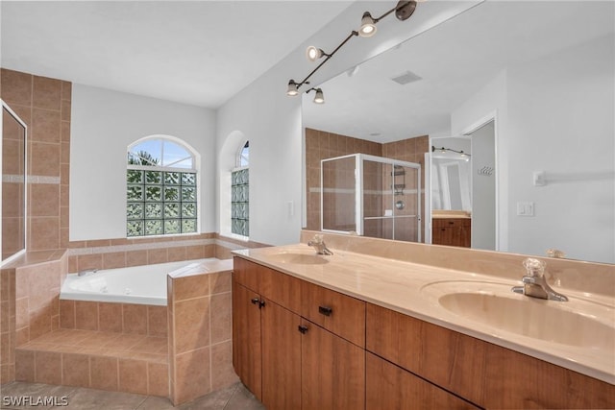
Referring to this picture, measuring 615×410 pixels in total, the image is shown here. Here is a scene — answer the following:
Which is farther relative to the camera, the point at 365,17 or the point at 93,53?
the point at 93,53

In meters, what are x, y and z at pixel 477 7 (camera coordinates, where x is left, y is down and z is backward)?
(-0.73, -0.85, -1.21)

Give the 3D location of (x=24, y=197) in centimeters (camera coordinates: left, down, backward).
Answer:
(266, -7, -266)

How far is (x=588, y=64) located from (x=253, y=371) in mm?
1957

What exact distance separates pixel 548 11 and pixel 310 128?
1.43 metres

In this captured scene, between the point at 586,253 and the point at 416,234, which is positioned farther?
the point at 416,234

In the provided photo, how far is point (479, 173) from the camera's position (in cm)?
124

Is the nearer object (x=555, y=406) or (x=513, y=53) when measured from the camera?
(x=555, y=406)

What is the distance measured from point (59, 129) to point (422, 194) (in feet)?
11.5

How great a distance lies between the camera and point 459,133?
4.33ft

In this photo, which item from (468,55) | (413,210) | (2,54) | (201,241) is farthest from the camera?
(201,241)

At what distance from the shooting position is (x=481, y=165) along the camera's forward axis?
1.22 meters

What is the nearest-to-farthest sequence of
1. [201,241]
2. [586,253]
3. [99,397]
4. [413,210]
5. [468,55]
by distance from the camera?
[586,253], [468,55], [413,210], [99,397], [201,241]

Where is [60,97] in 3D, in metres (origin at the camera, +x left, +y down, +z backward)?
(2.53, -1.10, -2.89)

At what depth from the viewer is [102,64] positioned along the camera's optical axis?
260cm

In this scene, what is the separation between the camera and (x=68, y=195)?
2.93 meters

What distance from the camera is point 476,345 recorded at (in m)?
0.66

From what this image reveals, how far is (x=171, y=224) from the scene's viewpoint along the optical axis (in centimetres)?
368

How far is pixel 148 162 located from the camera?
3551mm

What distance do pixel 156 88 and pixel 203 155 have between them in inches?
37.2

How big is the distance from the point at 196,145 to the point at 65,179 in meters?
1.41

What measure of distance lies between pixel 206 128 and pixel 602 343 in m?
3.97

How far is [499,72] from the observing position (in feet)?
3.75
